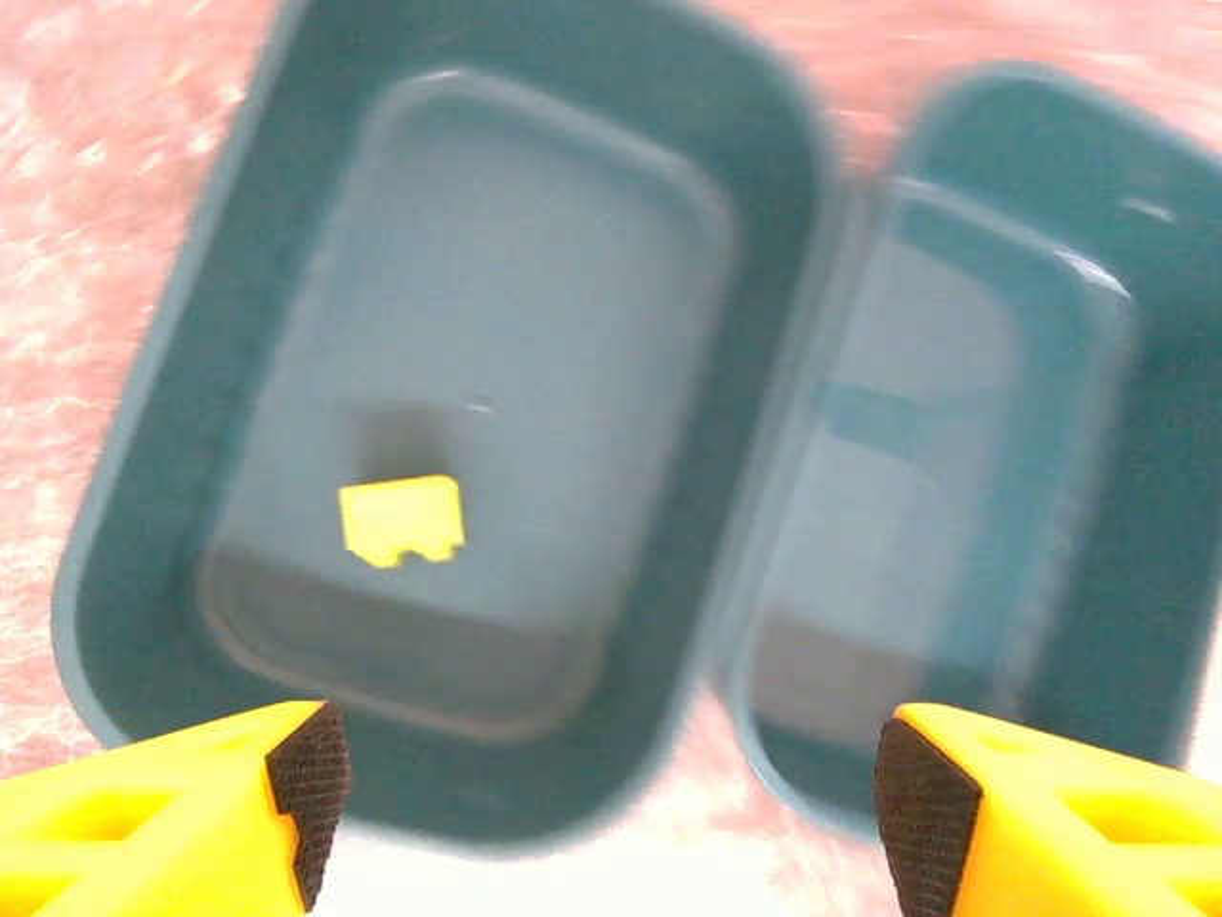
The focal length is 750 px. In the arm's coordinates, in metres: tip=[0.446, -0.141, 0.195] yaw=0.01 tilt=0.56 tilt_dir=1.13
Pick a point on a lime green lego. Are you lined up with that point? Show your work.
Lime green lego: pixel (405, 516)
Going straight down, the gripper lands at: (489, 586)
Offset right in the image ~ -0.027 m
Offset up in the image ~ 0.025 m
Image right, in the arm's axes = (cos(yaw), sin(yaw)) = (cos(0.01), sin(0.01)) = (1.000, 0.010)
Image up, in the arm's axes = (-sin(yaw), cos(yaw)) = (-0.010, 1.000)
Move = offset right * image right + offset up * image up = -0.027 * (1.000, 0.010) + 0.025 * (-0.010, 1.000) = (-0.027, 0.025) m
Goal = tip + move = (0.446, -0.141) + (-0.027, 0.025) = (0.419, -0.116) m
Distance to move = sqrt((-0.027)**2 + 0.025**2) = 0.037 m
Lined up (within 0.02 m)? 0.037 >= 0.02, so no
